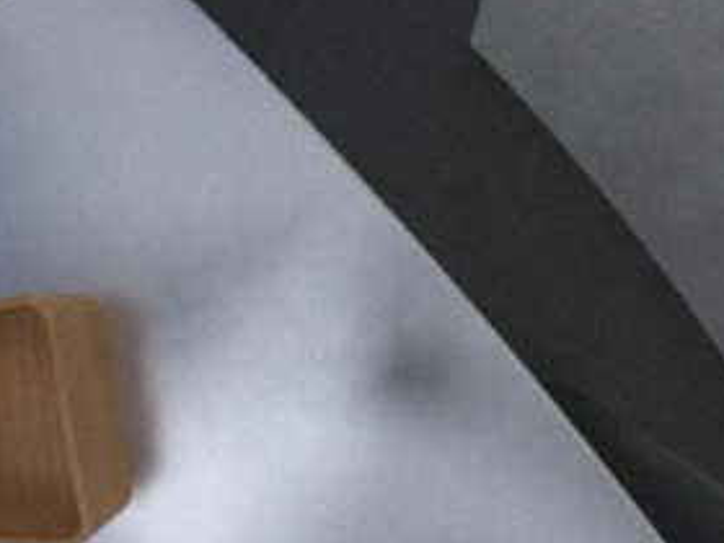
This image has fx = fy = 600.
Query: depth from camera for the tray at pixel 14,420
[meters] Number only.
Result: 0.230
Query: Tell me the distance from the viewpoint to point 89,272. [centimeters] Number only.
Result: 23.1
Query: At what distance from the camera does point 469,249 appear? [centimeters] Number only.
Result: 102.2
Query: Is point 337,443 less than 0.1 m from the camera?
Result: no
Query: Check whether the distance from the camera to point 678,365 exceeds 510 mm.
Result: yes
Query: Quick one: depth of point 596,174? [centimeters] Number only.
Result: 97.7
